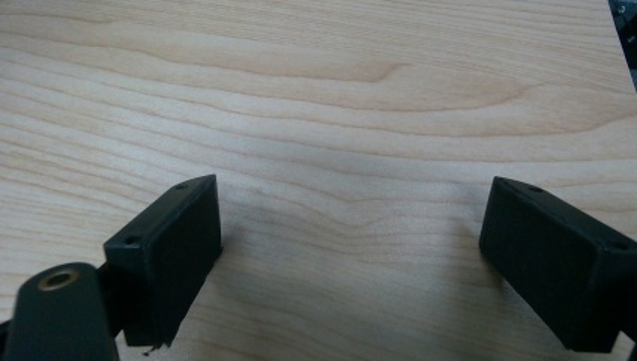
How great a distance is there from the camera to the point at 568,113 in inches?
4.91

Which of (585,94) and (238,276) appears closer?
(238,276)

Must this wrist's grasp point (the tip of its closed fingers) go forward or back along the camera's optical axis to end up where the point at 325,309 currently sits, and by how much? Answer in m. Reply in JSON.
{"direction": "back", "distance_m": 0.020}

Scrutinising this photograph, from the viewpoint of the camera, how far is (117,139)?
121mm

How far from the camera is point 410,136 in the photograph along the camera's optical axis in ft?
0.395

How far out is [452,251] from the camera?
0.329 ft

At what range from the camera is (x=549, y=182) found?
0.364 feet

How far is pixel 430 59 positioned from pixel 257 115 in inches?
3.02

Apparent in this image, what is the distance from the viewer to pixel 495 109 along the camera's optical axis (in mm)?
126

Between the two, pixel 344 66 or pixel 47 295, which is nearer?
pixel 47 295

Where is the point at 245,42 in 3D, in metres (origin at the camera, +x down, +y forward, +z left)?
(-0.061, 0.144, 0.032)

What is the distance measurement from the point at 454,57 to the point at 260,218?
10.6 centimetres

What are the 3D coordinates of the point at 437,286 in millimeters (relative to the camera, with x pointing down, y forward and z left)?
(31, 95, -35)

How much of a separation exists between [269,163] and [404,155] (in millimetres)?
48

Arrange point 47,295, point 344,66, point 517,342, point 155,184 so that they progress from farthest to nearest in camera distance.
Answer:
1. point 344,66
2. point 155,184
3. point 517,342
4. point 47,295

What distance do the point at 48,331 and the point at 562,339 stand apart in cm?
9.0

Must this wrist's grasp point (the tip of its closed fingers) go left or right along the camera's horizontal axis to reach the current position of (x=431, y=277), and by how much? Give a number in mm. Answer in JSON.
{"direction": "right", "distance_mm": 25}

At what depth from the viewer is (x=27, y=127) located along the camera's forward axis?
12.3 centimetres

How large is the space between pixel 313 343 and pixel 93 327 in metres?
0.057

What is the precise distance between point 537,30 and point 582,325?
5.39 inches

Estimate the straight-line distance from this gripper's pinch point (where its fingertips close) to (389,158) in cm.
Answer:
2.2

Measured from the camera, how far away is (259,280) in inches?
3.81

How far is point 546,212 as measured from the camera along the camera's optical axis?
0.068m

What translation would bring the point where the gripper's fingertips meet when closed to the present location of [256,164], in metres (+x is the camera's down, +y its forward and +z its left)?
(-0.012, 0.003, 0.031)

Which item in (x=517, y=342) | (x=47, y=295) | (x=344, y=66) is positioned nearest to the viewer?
(x=47, y=295)

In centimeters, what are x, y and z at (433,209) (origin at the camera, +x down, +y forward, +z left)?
(1.0, 10.7, -3.8)

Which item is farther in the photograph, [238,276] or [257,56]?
[257,56]
